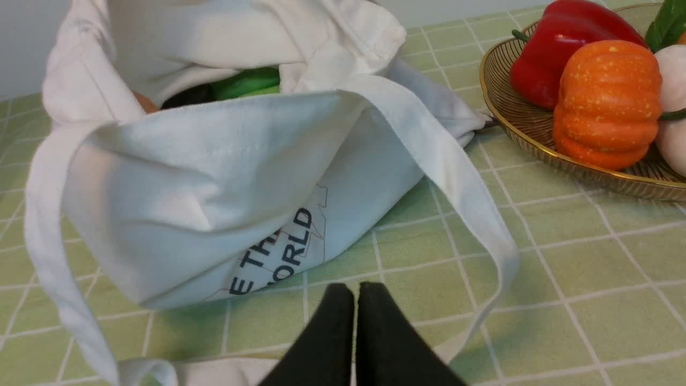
- lens-to-spot at pixel <516, 306> distance: 11 in.
- the spot at pixel <617, 81> z distance from camera: 11 in.
- the spot at pixel <446, 52> distance from viewpoint: 19 in.
- the spot at pixel <5, 151> distance from viewpoint: 18 in.
